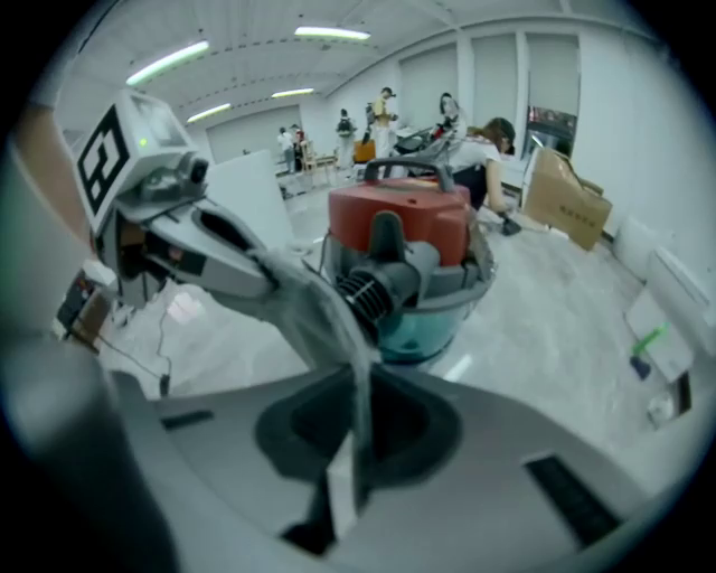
Operator: what's the gap in depth from point x=439, y=199 to point x=299, y=219
A rough figure will do. Reply in plain English.
Robot: 123 cm.
Operator: Between point x=459, y=257 and point x=507, y=296, what's the distance? A rough figure will do. Reply in plain English.
Robot: Close to 62 cm.
Operator: Where along the depth axis is point x=459, y=257, counting from the camera? A rough figure will do. Reply in plain English.
Robot: I'd estimate 19 cm.
Operator: What's the camera's distance to point x=300, y=218? A rough figure will do. Reply in plain English.
Robot: Close to 140 cm.
Operator: So how far away from us is point x=254, y=349 in this picture? A rough figure will do. Reply in plain English.
Robot: Somewhere near 51 cm.
